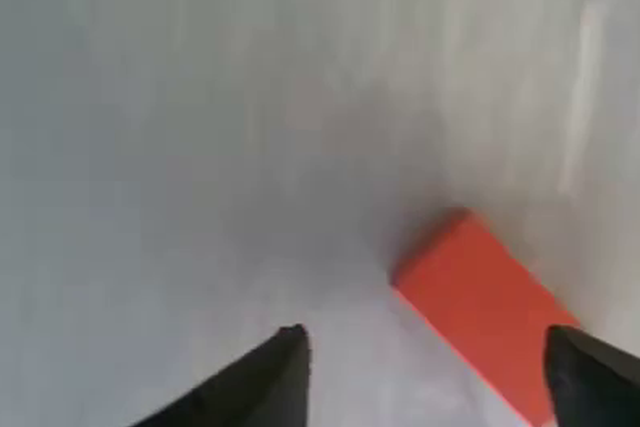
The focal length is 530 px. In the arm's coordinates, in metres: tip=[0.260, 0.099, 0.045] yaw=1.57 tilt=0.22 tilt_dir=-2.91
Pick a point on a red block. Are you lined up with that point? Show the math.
Red block: at (472, 290)
Spot straight below the gripper: (419, 320)
Error right in the image ~ 0.014 m
Error up in the image ~ 0.009 m
Image right, in the arm's axes = (cos(yaw), sin(yaw)) = (cos(1.57), sin(1.57)) = (0.001, 1.000)
Image up, in the arm's axes = (-sin(yaw), cos(yaw)) = (-1.000, 0.001)
Move = error right * image right + error up * image up = 0.014 * (0.001, 1.000) + 0.009 * (-1.000, 0.001) = (-0.009, 0.014) m
New position = tip + move = (0.260, 0.099) + (-0.009, 0.014) = (0.251, 0.113) m
Length of the move = sqrt((-0.009)**2 + 0.014**2) = 0.017 m
Lined up (within 0.02 m)? 0.017 < 0.02, so yes
